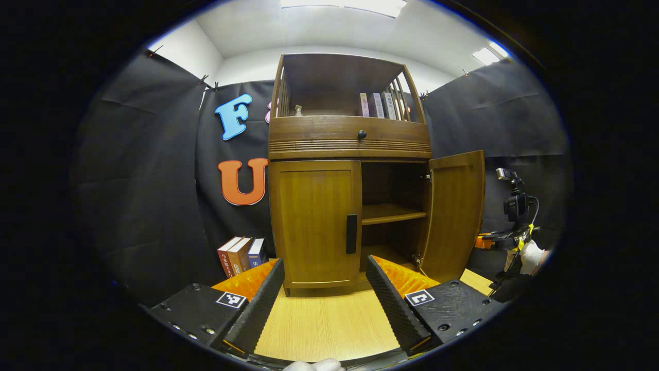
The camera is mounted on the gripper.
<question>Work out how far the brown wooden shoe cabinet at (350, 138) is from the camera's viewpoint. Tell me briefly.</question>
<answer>Its depth is about 18.0 inches.</answer>
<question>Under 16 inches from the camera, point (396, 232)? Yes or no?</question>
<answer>No.</answer>
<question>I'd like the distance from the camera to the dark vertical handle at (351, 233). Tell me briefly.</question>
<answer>It's roughly 18.4 inches from the lens.</answer>
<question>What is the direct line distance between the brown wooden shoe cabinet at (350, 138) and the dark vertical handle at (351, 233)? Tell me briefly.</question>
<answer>Looks like 12.4 inches.</answer>
